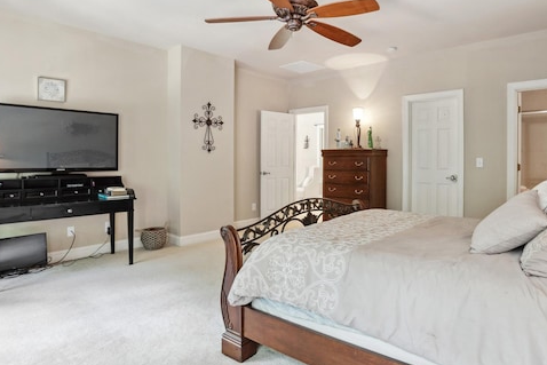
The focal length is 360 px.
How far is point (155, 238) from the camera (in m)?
4.344
